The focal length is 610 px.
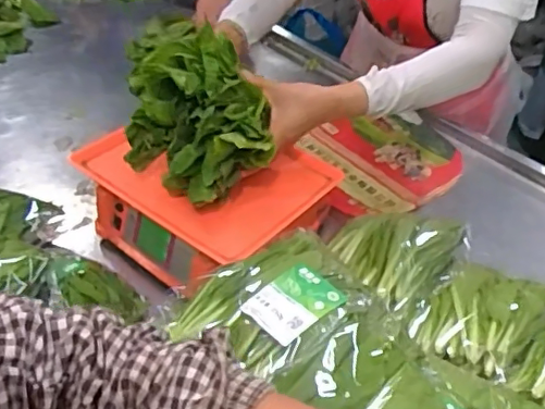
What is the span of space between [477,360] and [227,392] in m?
0.433

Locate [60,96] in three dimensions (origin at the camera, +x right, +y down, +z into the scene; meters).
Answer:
(-0.414, -0.212, 1.217)

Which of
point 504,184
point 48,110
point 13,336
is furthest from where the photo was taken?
point 48,110

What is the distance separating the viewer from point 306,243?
0.600 meters

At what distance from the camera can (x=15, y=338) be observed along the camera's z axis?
0.335m

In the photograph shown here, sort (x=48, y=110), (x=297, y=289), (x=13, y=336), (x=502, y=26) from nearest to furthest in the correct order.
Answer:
(x=13, y=336), (x=297, y=289), (x=502, y=26), (x=48, y=110)

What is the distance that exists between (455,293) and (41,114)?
2.690 feet

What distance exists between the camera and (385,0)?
961 millimetres

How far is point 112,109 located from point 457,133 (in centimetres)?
64.0

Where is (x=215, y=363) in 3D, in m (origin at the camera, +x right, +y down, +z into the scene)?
(-0.032, 0.090, 0.344)

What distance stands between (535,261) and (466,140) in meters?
0.302

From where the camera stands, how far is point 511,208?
95.9 centimetres

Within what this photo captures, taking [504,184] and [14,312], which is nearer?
[14,312]

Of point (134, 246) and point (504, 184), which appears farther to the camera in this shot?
point (504, 184)

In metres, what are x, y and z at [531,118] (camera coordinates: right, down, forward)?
(1.065, -0.356, 2.456)

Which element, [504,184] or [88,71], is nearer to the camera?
[504,184]

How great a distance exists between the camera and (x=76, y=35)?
1438 mm

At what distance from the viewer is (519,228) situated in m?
0.923

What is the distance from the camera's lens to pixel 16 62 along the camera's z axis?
52.35 inches

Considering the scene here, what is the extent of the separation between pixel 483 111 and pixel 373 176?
266mm

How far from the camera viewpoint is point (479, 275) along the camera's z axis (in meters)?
0.755

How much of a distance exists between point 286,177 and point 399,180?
10.68 inches

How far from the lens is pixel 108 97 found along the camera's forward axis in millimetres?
1188
